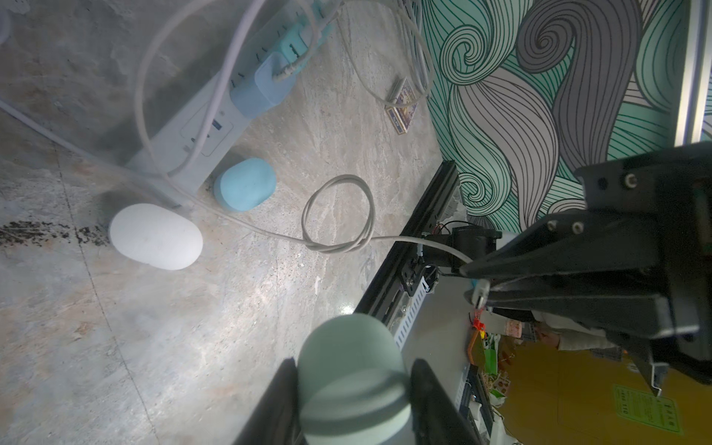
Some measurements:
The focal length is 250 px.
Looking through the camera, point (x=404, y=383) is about 8.3cm away.
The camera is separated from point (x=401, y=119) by 46.6cm.
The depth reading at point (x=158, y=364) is 20.6cm.
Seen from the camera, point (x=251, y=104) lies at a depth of 21.5cm.
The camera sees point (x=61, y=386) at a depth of 16.7cm.
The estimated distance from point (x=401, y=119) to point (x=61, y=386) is 50.6cm.
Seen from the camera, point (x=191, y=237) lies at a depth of 20.4cm.
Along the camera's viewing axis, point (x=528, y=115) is 56.8cm out.
